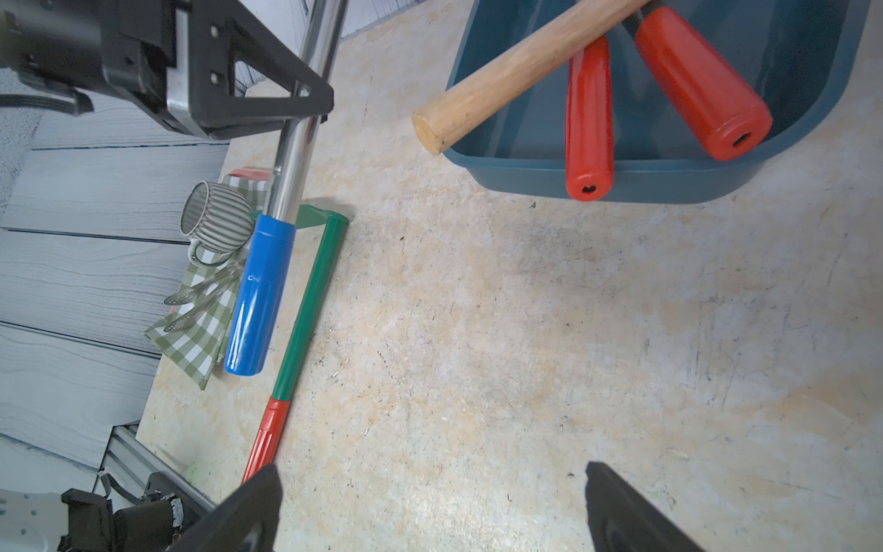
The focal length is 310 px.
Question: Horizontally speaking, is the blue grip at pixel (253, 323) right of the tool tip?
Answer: No

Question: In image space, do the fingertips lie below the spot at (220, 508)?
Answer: No

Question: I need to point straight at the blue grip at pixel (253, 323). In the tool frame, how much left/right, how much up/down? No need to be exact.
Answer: Left 123 mm, down 22 mm

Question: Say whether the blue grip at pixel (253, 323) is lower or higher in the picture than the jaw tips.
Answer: Higher

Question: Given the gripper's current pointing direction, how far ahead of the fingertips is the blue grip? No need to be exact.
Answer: Approximately 112 mm

